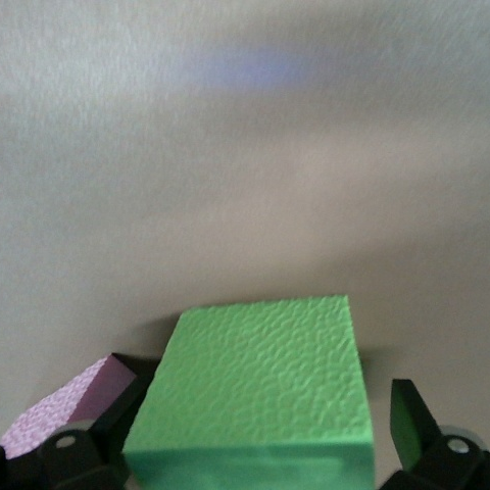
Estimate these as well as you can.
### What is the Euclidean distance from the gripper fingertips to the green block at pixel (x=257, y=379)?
Approximately 6.3 cm

